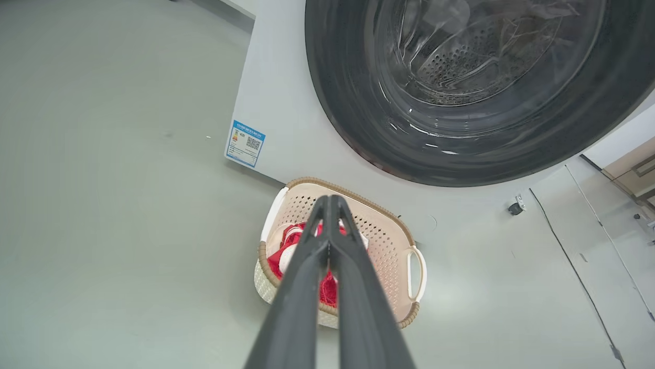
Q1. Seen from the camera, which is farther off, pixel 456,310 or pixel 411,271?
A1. pixel 456,310

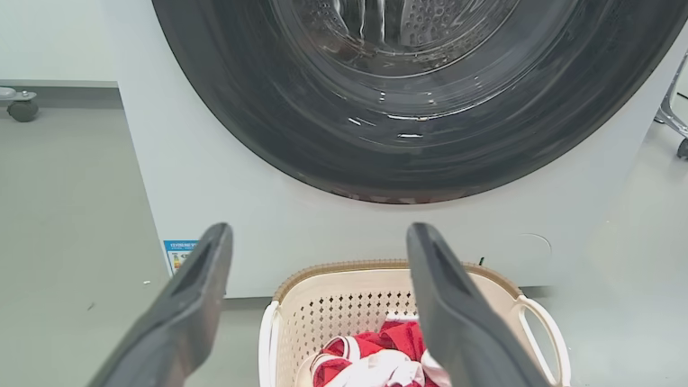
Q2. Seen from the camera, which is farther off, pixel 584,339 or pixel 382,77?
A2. pixel 584,339

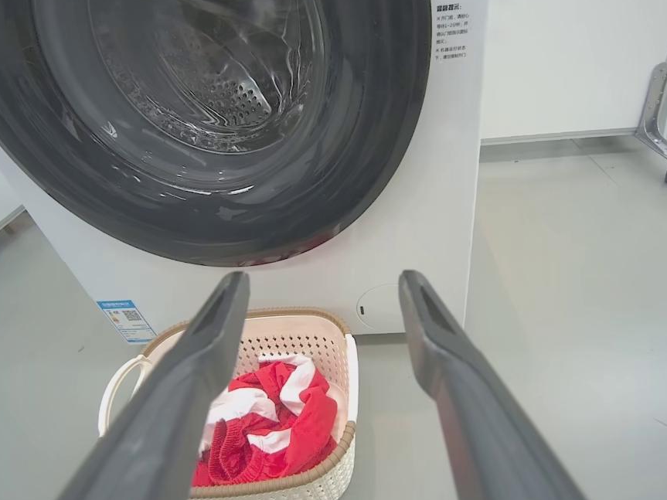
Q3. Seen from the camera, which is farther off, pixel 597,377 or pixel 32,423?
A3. pixel 32,423

